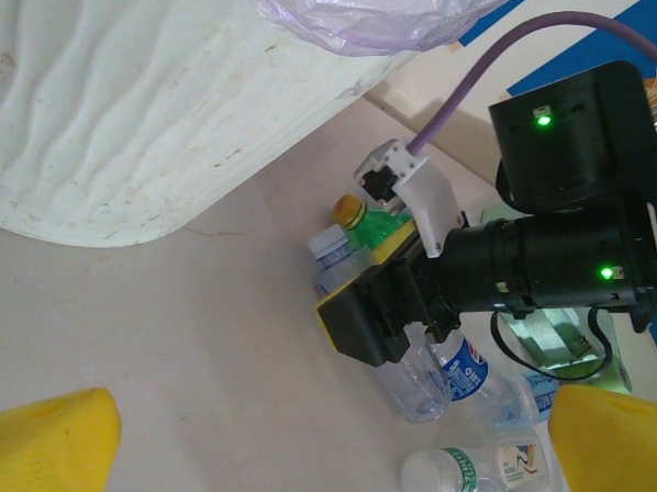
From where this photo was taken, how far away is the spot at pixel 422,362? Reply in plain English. The camera is separated from the spot at pixel 422,362 by 14.3 inches.
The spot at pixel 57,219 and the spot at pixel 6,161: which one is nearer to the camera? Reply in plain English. For the spot at pixel 57,219 versus the spot at pixel 6,161, closer to the camera is the spot at pixel 6,161.
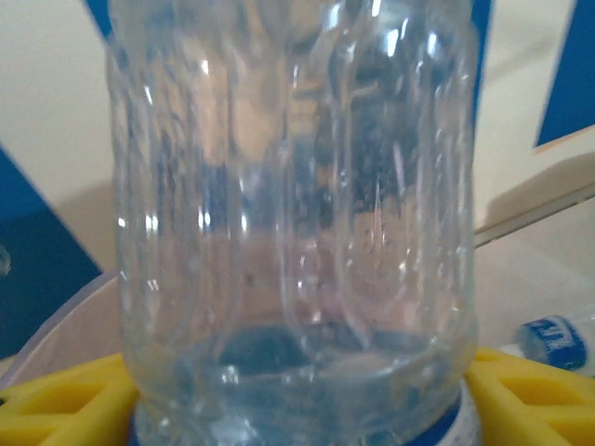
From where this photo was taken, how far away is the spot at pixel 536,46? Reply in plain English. The camera is separated from the spot at pixel 536,46 by 18.8 inches.
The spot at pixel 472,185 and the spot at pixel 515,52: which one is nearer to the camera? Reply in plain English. For the spot at pixel 472,185 versus the spot at pixel 515,52, closer to the camera is the spot at pixel 515,52.
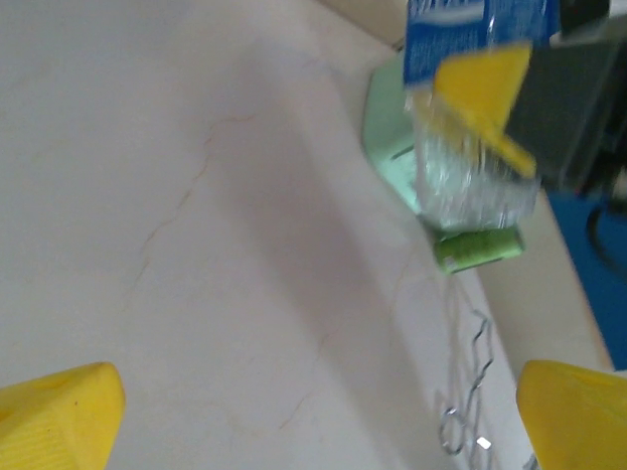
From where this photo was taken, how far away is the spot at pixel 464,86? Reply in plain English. The camera is separated from the spot at pixel 464,86 by 6.8 inches.
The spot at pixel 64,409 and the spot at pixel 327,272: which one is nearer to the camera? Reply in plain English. For the spot at pixel 64,409 versus the spot at pixel 327,272, closer to the camera is the spot at pixel 64,409.
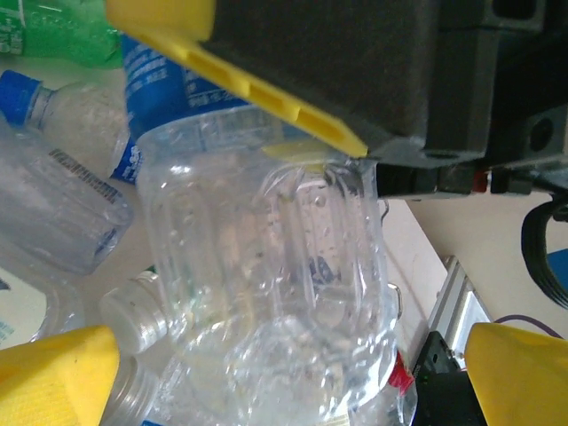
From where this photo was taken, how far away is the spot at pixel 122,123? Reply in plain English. The camera is separated from the spot at pixel 122,123 by 8.6 inches.
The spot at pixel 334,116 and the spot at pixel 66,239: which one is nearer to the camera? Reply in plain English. For the spot at pixel 334,116 versus the spot at pixel 66,239, closer to the camera is the spot at pixel 334,116.
